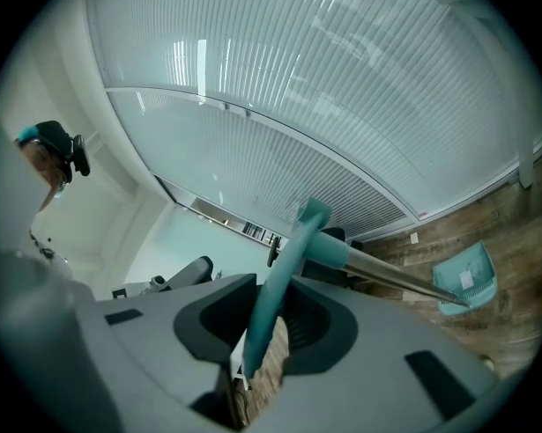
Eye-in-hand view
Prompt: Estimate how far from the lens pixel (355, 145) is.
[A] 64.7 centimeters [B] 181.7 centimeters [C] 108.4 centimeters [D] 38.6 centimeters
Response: [D] 38.6 centimeters

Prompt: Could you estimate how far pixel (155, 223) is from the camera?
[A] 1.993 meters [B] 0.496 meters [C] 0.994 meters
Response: [A] 1.993 meters

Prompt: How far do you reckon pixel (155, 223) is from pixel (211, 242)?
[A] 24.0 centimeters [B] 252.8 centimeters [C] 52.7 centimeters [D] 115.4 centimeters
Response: [D] 115.4 centimeters

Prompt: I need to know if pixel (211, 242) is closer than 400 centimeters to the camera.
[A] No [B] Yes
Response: [B] Yes

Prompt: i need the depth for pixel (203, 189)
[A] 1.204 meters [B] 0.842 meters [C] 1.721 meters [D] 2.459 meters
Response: [A] 1.204 meters

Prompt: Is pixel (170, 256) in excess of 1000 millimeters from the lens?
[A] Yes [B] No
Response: [A] Yes

